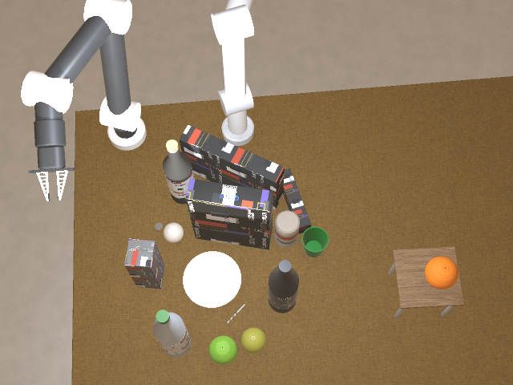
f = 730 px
measured depth of the box at pixel (231, 164)	1.94m
the can at pixel (286, 228) camera distance	1.94m
pixel (306, 215) camera depth	2.03m
the can at pixel (286, 228) to the box at pixel (231, 164) dist	0.23m
camera range to pixel (279, 196)	2.06m
pixel (414, 103) depth estimate	2.23m
range to pixel (187, 280)	2.00m
